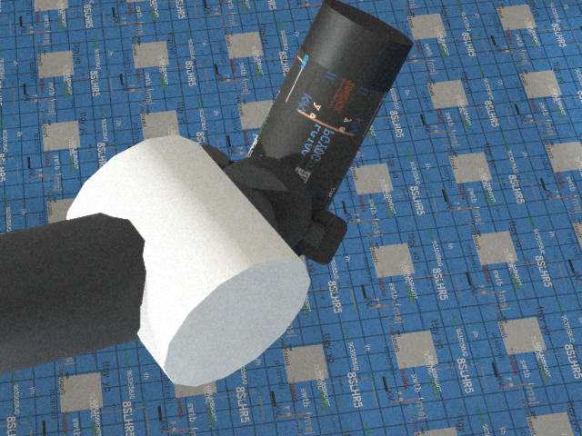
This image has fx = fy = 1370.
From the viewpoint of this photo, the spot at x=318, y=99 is 1.02 m away.
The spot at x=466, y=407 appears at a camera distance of 2.10 m.
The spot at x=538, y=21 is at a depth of 2.61 m.
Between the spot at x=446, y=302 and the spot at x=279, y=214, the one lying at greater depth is the spot at x=446, y=302.
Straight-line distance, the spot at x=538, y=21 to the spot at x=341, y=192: 0.57 m.
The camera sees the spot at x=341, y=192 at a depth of 2.35 m.
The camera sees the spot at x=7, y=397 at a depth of 2.10 m.
